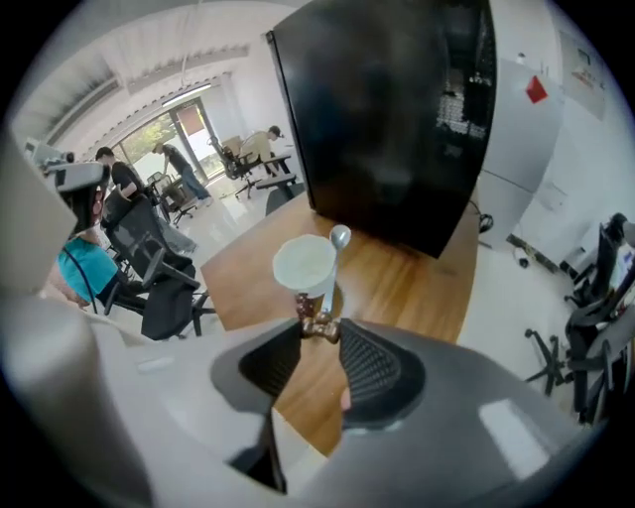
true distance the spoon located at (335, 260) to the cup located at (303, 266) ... 58 mm
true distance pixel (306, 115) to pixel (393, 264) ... 345 mm
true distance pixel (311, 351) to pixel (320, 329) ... 148 mm
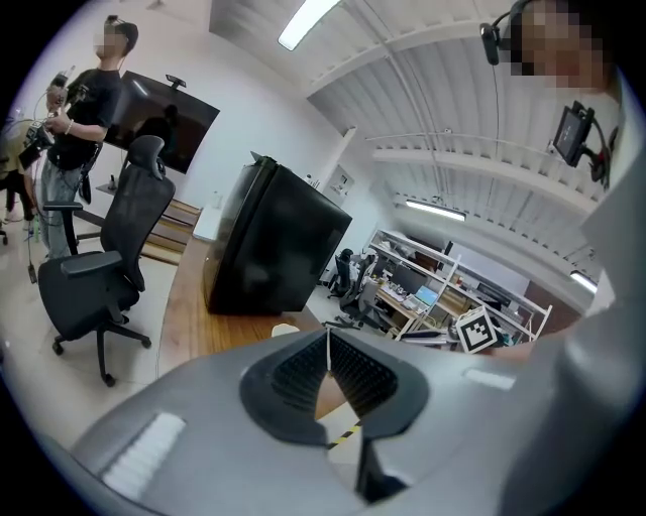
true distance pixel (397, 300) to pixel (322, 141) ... 2590 mm
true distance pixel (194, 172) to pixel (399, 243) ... 4243 mm
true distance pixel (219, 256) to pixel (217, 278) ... 61 mm
